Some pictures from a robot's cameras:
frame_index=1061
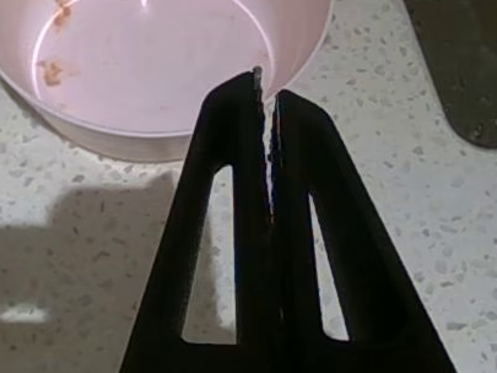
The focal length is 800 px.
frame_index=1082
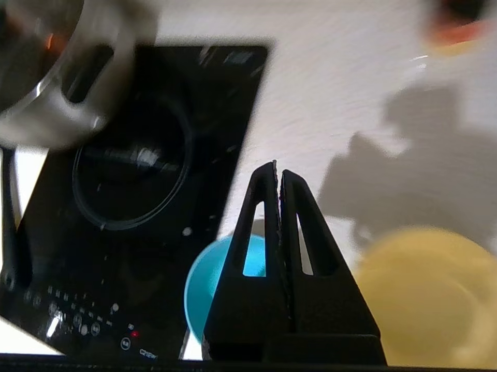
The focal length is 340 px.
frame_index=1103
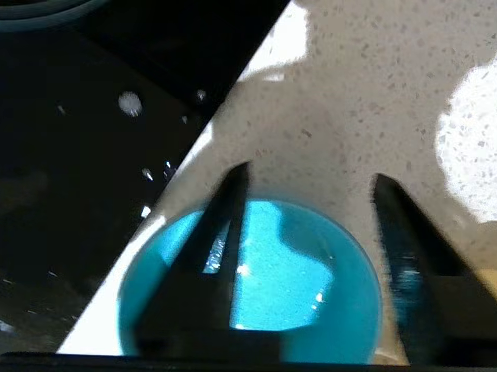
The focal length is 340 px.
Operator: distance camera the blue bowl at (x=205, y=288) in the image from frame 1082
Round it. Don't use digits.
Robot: Thirty-two centimetres.
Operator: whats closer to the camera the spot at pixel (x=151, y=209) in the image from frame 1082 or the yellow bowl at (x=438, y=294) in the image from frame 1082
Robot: The yellow bowl at (x=438, y=294) in the image from frame 1082.
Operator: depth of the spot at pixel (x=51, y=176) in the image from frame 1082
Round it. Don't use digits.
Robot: Forty-eight centimetres.
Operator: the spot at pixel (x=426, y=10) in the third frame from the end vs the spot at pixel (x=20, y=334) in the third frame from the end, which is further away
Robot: The spot at pixel (x=426, y=10) in the third frame from the end.
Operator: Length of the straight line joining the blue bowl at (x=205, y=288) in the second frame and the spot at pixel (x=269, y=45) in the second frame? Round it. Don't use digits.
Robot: Twenty-nine centimetres.
